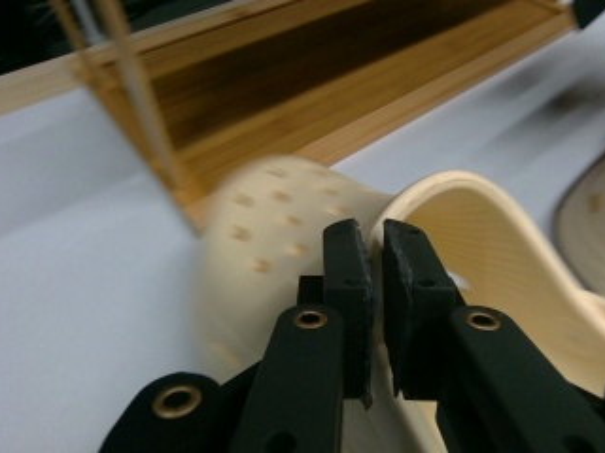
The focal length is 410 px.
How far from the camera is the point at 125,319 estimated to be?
0.224 m

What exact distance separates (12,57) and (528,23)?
1.679m

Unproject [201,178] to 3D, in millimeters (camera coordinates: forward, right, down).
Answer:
(279, -67, -32)

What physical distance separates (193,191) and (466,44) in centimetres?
29.8

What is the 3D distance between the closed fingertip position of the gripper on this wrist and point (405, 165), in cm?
19.5

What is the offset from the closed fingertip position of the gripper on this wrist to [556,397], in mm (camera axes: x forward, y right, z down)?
(-61, 14, 16)

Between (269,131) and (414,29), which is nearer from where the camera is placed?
(269,131)

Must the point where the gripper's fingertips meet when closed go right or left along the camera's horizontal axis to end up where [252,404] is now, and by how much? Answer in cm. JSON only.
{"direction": "left", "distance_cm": 2.6}

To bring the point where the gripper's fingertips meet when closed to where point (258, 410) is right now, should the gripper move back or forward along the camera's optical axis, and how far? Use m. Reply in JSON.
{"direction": "back", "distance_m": 0.058}

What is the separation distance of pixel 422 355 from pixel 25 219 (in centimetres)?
27.2

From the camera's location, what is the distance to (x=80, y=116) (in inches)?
12.84

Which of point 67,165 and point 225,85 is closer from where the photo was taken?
point 67,165

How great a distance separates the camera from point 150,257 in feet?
0.812

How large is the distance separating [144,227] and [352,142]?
15.3cm

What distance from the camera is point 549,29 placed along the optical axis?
397 millimetres

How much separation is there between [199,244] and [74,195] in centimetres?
9.6

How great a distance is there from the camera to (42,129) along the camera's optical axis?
318mm

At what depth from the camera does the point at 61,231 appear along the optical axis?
260 mm

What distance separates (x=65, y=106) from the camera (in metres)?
0.334

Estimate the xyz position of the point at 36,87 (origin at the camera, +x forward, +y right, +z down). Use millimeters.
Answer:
(351, -217, -114)

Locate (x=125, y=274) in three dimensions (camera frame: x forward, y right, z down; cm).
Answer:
(24.1, -10.0, 2.7)

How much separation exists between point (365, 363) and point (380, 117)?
26.5cm

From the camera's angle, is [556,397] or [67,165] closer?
[556,397]

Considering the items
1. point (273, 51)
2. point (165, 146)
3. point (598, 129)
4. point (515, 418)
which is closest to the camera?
point (515, 418)

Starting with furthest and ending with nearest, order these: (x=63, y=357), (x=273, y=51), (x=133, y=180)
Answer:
(x=273, y=51), (x=133, y=180), (x=63, y=357)

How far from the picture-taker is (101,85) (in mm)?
339

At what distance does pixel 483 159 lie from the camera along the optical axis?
29.4 cm
